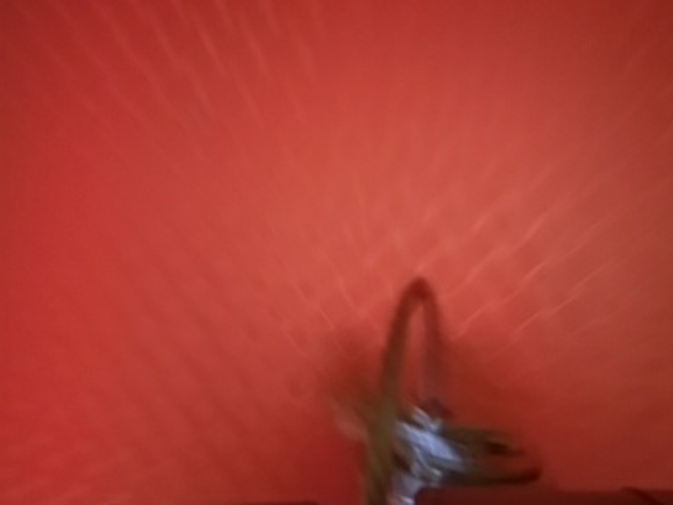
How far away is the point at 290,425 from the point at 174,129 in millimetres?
81

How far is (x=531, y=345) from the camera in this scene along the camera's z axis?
5.48 inches

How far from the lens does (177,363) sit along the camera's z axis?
0.489 ft

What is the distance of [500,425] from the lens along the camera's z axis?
0.138 metres

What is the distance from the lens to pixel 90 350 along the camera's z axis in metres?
0.152

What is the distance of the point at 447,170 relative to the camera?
145 millimetres

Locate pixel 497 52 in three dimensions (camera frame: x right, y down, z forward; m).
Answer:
(0.039, -0.048, 0.146)

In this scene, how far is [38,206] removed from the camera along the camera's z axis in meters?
0.157

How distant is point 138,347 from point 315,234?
0.054 m

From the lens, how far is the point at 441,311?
0.467 feet

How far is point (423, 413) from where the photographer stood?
5.48 inches

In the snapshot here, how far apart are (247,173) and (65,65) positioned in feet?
0.190

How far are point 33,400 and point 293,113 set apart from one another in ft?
0.335

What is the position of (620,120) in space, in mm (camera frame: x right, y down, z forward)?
(67, -32, 141)

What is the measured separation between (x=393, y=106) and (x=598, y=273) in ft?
0.210

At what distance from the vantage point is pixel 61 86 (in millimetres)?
159

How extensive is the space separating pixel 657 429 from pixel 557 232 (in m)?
0.053

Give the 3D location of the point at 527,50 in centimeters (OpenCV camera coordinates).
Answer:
(4.6, -4.8, 14.5)
